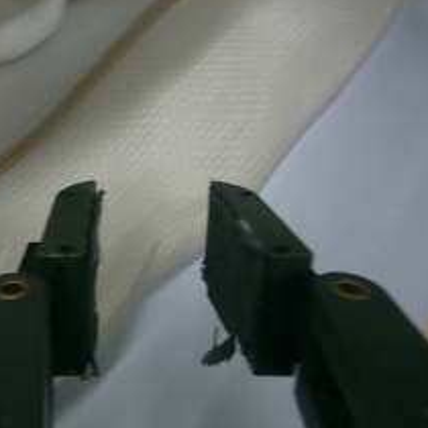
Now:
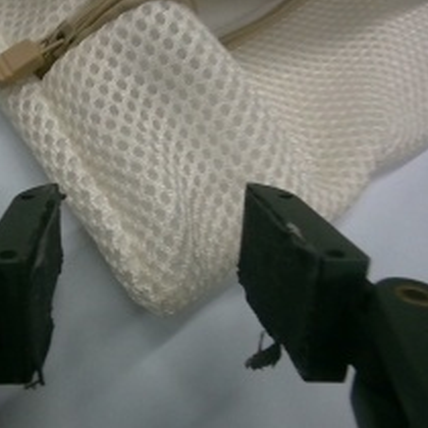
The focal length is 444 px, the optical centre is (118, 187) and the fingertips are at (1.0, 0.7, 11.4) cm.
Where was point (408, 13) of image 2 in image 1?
[191, 69]
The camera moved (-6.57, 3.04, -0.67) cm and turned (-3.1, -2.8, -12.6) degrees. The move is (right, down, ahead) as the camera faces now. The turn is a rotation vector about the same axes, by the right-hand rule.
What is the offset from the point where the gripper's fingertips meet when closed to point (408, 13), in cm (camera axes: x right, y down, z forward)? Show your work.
Same point in image 1: (191, 69)
Lens distortion: small
Without the rotation = (191, 69) rotated by (3.1, 2.8, 12.6) degrees = (242, 63)
Shift in x = 242 - 408 = -166 px
Pixels from centre = 242 - 118 = 124 px
Depth = (focal length · move right - pixels from centre · move ahead) / shift = (444 · (-6.57) - 124 · (-0.67)) / (-166) = (-2917.08 - (-83.08)) / (-166) = -2834 / (-166) = 17.1 cm
Right of the camera ≈ 11.3 cm
Down from the camera ≈ -6.8 cm
Offset = (right, down, depth) - fingertips = (11.3, -6.8, 17.1) - (1.0, 0.7, 11.4) = (10.3, -7.5, 5.7) cm
Between the fingers? no
